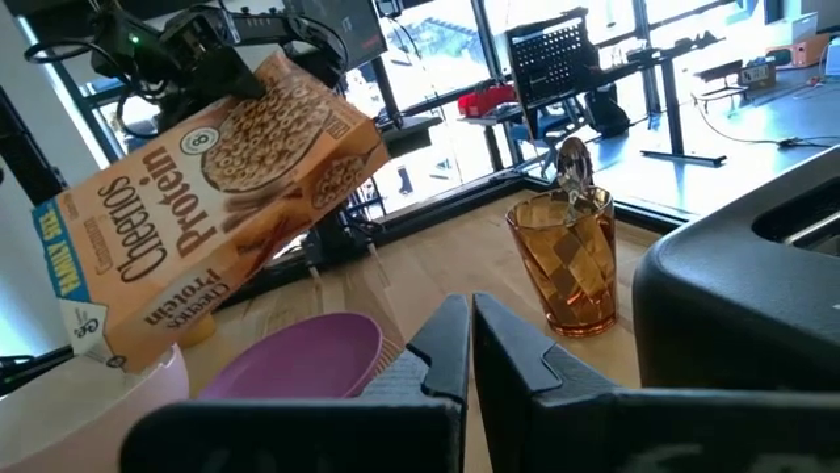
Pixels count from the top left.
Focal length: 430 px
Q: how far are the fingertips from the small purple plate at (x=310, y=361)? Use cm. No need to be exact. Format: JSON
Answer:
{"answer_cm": 39}
